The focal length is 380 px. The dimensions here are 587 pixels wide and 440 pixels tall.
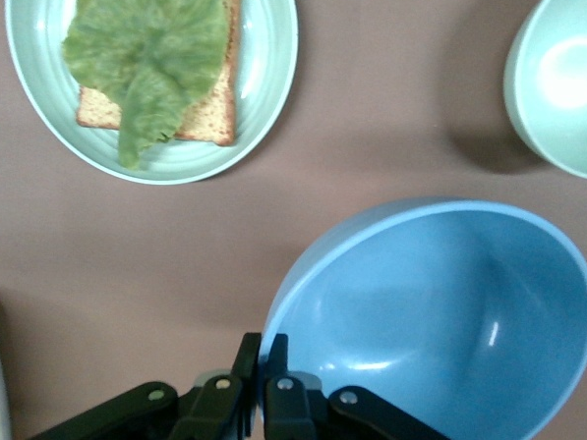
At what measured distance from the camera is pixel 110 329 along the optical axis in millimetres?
344

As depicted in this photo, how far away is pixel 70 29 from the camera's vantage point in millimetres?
254

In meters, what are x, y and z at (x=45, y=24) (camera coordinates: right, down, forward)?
(-0.178, -0.141, 0.271)

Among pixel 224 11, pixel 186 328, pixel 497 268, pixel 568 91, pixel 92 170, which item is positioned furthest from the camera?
pixel 186 328

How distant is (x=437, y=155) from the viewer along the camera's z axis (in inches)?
11.47

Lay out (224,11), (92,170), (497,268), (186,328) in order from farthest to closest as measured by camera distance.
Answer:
(186,328) > (92,170) > (224,11) > (497,268)

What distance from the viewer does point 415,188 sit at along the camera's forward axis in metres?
0.30

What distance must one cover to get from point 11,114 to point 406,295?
0.33 m

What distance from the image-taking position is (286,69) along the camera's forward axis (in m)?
0.26

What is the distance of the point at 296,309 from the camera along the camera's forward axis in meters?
0.18

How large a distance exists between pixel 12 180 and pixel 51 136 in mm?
54

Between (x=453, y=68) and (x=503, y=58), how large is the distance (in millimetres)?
35

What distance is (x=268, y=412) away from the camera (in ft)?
0.32

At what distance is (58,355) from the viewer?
0.35 m

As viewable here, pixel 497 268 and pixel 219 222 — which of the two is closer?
pixel 497 268

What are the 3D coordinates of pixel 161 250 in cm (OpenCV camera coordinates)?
(-11.2, 2.6, 32.2)

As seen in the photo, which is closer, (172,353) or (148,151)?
(148,151)

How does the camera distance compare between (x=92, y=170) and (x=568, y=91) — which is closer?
(x=568, y=91)

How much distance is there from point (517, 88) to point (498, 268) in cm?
12.0

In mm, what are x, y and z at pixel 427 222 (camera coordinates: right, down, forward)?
(58, 1, 165)

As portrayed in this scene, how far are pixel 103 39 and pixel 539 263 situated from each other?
0.930 feet

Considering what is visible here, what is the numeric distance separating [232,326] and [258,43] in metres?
0.23

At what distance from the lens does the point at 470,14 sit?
0.27 metres
